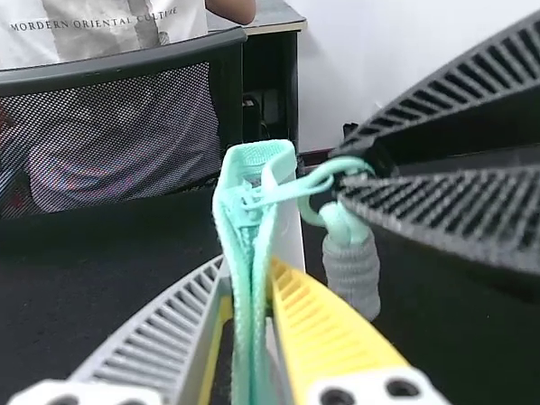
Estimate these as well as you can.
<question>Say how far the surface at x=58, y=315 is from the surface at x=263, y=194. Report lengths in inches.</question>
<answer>11.9</answer>
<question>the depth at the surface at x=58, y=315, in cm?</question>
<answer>35.8</answer>
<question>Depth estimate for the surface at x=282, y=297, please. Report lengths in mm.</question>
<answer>112</answer>
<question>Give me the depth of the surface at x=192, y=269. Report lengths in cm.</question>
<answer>39.3</answer>
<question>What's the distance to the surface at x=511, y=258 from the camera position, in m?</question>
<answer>0.083</answer>
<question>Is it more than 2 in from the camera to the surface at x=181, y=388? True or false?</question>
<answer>true</answer>
